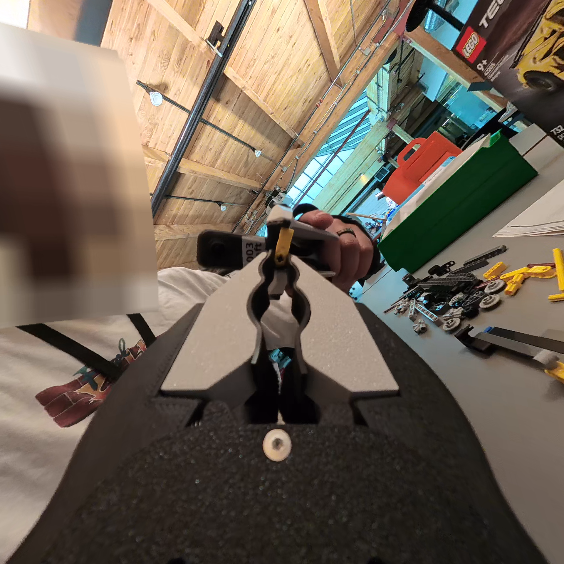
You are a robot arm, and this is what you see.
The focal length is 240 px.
Input: How far into the scene is the green bin at (457, 213), counting from the camera, in feet? Tell me briefly.
Output: The green bin at (457, 213) appears at a camera distance of 1.5 feet.
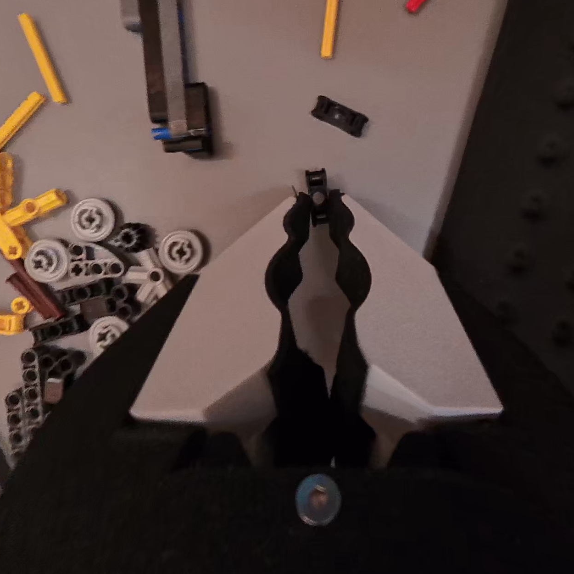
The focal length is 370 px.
Input: How far into the scene is the grey bench at (265, 39), counting from the camera, in feet? Tell me briefly.
Output: The grey bench at (265, 39) appears at a camera distance of 0.5 feet.
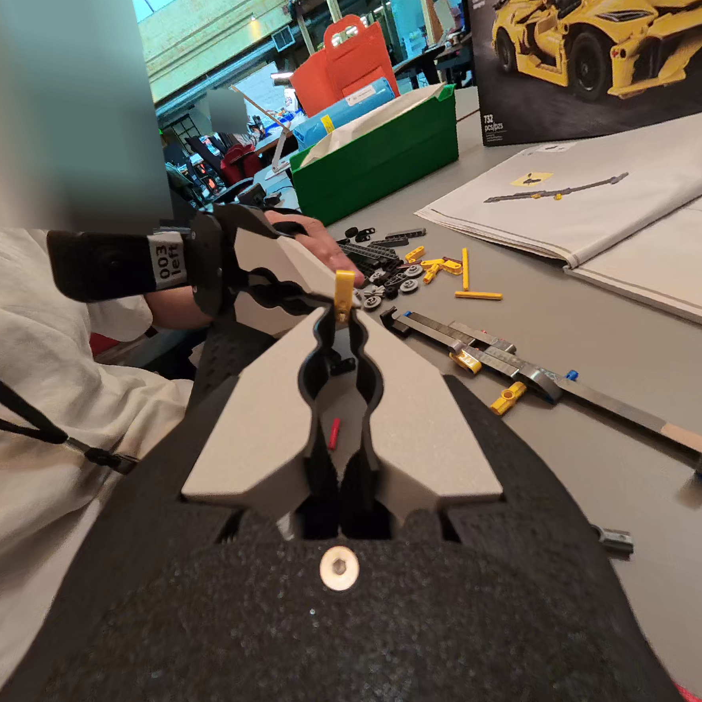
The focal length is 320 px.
Input: How far into the scene is the long grey assembly at (542, 373), counting from the camera, in feet? Tell me briefly.
Output: The long grey assembly at (542, 373) appears at a camera distance of 0.6 feet.
